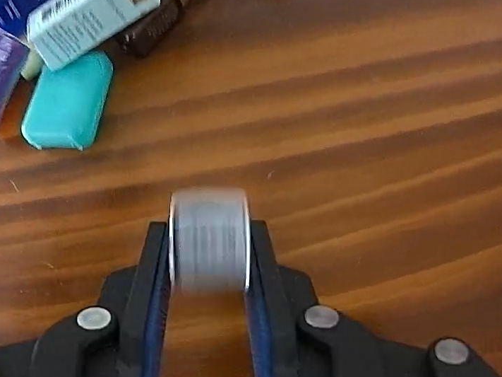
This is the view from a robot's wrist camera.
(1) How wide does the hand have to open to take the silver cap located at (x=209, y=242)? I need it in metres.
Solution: Around 0.021m
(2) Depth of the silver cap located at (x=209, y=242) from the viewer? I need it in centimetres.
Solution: Around 10.9cm
